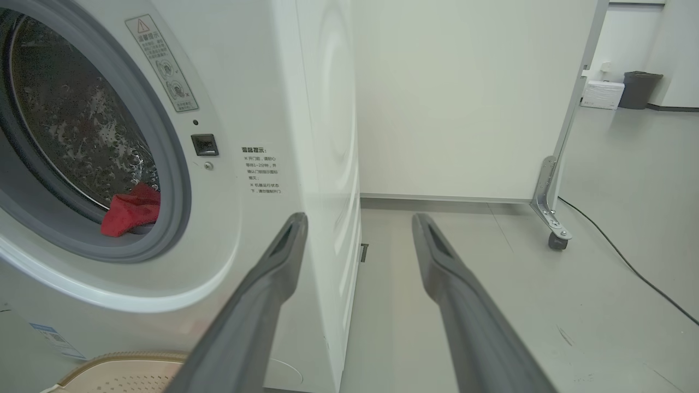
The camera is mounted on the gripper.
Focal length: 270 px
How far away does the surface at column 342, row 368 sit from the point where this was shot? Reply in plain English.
I'd say 49.8 centimetres.
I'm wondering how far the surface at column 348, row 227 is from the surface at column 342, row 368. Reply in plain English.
Approximately 27.3 centimetres.
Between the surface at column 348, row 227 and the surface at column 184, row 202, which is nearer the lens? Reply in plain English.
The surface at column 184, row 202, it seems.
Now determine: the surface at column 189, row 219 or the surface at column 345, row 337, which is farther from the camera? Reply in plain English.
The surface at column 345, row 337 lies farther out.
